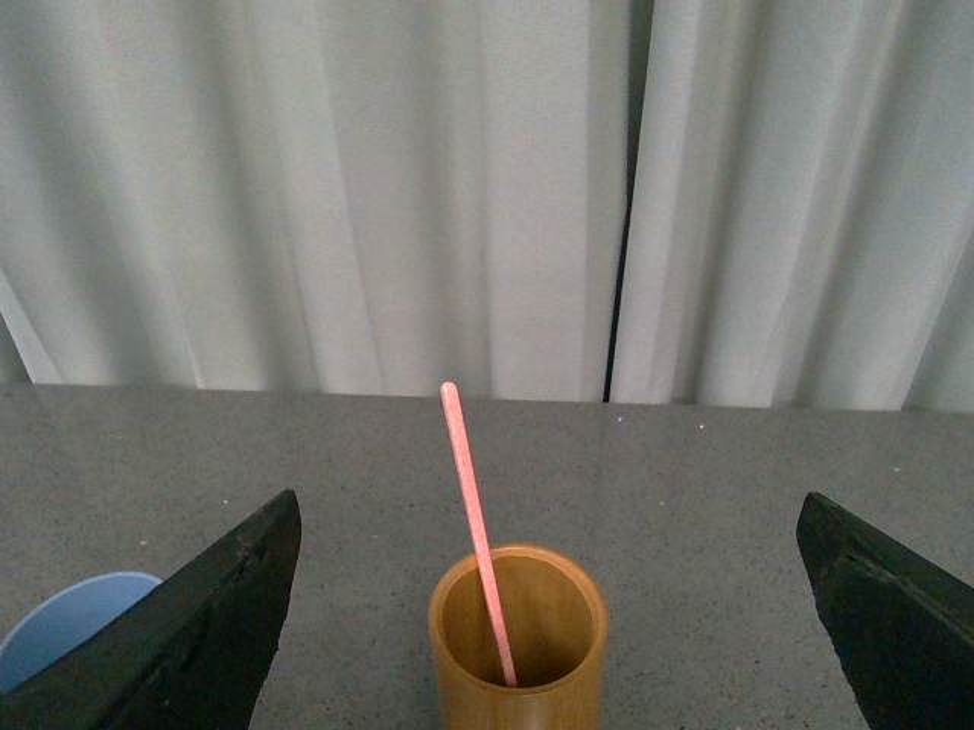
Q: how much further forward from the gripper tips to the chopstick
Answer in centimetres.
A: 14.0cm
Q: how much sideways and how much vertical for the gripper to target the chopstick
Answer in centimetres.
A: left 1.4cm / down 14.5cm
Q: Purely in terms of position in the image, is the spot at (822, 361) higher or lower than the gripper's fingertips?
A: higher
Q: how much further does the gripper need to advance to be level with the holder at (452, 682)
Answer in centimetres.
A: 8.0cm
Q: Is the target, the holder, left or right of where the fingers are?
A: left
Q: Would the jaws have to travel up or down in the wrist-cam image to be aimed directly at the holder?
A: down
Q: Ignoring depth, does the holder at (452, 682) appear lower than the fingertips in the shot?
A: yes
